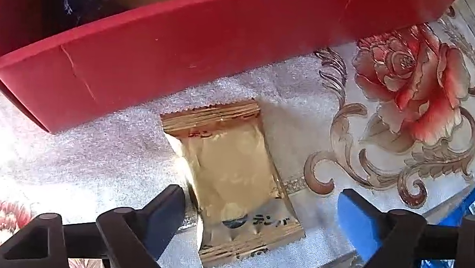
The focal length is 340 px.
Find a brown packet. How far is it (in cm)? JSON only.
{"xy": [240, 196], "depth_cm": 15.5}
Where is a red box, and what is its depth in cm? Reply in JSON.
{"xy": [86, 72], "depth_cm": 12.9}
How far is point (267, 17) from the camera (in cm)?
15.0
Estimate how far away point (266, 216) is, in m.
0.155
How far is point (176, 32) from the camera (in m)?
0.133
